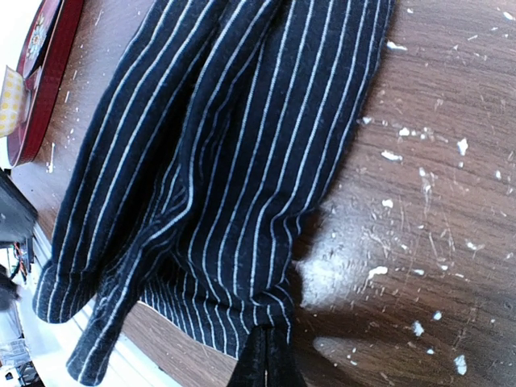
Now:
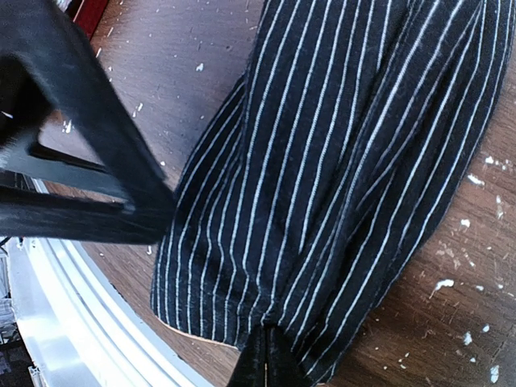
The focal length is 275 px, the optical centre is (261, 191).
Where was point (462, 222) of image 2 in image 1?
[383, 203]
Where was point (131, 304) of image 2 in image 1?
hidden
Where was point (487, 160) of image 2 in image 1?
[401, 133]
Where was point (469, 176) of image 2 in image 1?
[383, 153]
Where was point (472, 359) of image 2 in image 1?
[430, 351]
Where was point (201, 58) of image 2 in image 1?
hidden
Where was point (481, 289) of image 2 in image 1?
[421, 272]
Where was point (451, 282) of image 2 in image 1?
[385, 269]
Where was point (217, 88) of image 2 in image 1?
hidden
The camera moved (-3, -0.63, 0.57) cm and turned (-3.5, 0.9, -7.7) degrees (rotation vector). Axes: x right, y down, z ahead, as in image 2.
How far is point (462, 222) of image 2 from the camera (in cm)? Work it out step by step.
Match in image 1: (383, 203)
Lens distortion: too large to triangulate
Depth by eye ≈ 7.2 cm
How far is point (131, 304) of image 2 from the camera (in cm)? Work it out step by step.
Match in image 1: hidden, so can't triangulate
Depth by eye ≈ 15.9 cm
